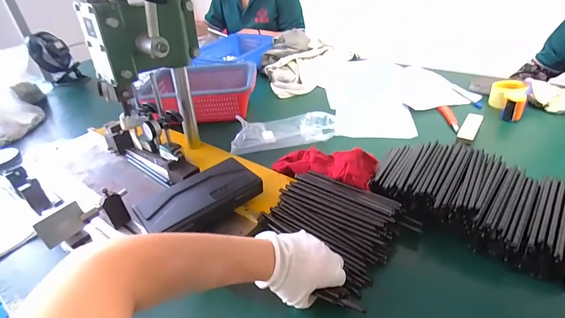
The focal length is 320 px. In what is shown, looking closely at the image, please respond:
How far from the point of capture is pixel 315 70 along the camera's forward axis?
3.403 feet

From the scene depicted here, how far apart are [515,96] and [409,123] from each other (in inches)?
9.33

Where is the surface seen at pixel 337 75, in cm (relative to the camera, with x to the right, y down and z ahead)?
(17.7, -27.1, 103.0)

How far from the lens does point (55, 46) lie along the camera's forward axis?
43.77 inches

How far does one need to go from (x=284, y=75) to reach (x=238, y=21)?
522mm

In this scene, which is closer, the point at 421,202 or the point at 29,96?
the point at 421,202

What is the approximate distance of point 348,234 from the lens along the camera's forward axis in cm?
47.7

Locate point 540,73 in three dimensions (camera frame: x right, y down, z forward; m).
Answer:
(0.808, -0.269, 0.995)

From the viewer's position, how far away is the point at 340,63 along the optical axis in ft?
3.588

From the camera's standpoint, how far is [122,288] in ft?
0.708

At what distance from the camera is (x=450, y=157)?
56.9 centimetres

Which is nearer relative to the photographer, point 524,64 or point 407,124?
point 407,124

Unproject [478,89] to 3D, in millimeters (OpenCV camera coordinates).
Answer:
(530, -187, 858)

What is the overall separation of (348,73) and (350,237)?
70.0 cm

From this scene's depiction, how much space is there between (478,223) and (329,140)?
1.214 feet

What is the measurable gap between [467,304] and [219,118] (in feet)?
2.190

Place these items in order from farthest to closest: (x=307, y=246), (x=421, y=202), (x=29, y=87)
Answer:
(x=29, y=87), (x=421, y=202), (x=307, y=246)

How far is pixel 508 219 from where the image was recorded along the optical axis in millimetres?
450

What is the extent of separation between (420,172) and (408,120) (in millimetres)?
267

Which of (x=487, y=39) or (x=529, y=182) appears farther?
(x=487, y=39)

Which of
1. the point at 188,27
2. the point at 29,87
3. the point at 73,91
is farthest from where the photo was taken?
the point at 73,91

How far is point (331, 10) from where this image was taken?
1.532m

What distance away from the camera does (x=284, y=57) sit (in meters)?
1.054
